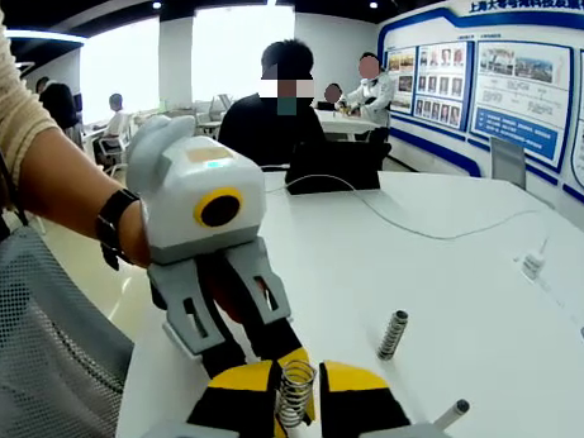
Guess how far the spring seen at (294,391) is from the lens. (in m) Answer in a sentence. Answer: The z-distance from the camera to the spring seen at (294,391) is 0.105 metres.
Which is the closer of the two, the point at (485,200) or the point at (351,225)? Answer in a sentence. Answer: Depth-wise, of the point at (485,200) and the point at (351,225), the nearer is the point at (351,225).
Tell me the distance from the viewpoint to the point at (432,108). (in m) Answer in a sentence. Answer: From the viewpoint of this photo, the point at (432,108) is 2.829 metres away.
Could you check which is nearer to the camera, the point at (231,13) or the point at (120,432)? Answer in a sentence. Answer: Of the point at (231,13) and the point at (120,432), the lower depth value goes to the point at (120,432).
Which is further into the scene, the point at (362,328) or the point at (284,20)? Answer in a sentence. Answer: Between the point at (362,328) and the point at (284,20), the one lying at greater depth is the point at (284,20).
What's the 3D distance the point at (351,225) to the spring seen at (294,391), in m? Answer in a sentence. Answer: The 3D distance between the point at (351,225) and the spring seen at (294,391) comes to 0.377 metres.
